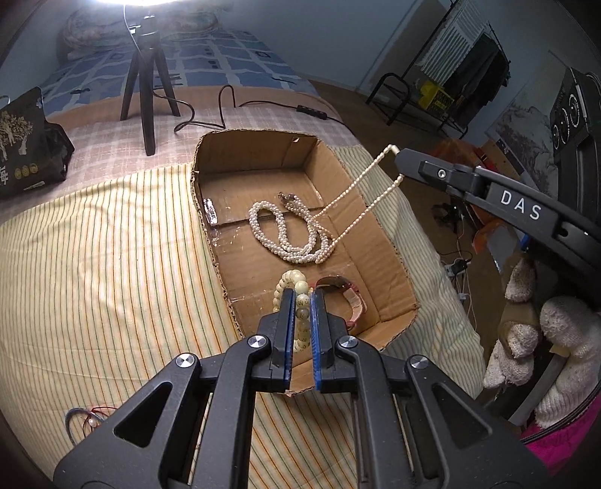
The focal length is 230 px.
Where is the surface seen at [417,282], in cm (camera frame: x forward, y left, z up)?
(31.4, -17.5, -6.8)

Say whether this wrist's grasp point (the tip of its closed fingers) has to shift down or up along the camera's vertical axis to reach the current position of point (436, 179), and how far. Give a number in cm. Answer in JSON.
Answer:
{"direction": "up", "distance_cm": 6.9}

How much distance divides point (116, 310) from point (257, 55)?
3.090 ft

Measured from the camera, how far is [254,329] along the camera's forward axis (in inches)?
7.65

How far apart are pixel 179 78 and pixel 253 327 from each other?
58.9 cm

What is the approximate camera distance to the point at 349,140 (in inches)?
17.81

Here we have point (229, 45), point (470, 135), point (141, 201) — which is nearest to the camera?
point (141, 201)

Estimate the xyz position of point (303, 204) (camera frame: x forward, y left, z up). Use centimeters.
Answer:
(27.0, -0.3, 3.8)

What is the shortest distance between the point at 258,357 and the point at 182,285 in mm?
155

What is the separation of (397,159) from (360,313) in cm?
15.0

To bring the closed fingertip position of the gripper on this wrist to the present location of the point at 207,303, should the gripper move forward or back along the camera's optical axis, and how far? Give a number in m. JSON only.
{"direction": "forward", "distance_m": 0.066}

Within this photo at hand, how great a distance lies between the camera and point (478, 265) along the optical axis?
3.604ft

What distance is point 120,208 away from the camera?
0.202 metres

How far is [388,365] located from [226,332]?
6.32 inches

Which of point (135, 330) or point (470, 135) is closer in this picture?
point (135, 330)

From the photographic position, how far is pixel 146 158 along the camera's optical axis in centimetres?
25.5

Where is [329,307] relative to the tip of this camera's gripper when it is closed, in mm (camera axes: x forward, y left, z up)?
(105, -31, -39)

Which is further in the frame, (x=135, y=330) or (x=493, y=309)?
(x=493, y=309)

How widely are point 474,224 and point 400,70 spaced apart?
5.196 ft

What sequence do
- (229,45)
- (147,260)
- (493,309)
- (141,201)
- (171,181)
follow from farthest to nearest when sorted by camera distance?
(493,309)
(229,45)
(171,181)
(141,201)
(147,260)

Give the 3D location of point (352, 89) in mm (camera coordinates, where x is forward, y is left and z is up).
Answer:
(1774, -475, 1351)

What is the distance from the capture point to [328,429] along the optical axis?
0.167m

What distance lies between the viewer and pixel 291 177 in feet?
1.030

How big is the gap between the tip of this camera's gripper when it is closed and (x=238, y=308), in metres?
0.095

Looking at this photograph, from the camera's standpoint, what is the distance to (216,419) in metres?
0.043

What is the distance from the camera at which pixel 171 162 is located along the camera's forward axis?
0.863 ft

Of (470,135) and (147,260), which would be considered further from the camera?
(470,135)
